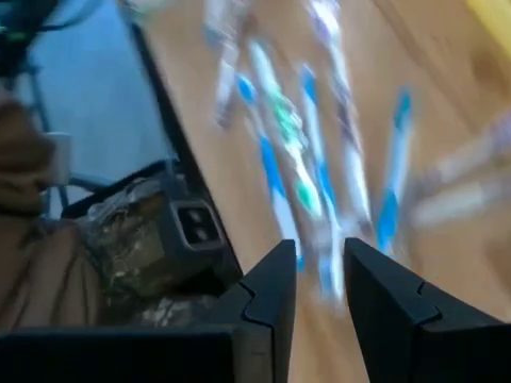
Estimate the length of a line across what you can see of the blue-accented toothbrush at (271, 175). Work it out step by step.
Actual size ≈ 18.4 cm
Edge pixels: (243, 75), (299, 270)
Size in the image = sqrt((299 - 243)^2 + (270 - 75)^2) = 203 px
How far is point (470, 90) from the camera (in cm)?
23.7
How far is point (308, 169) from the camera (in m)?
0.277
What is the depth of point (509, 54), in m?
0.227
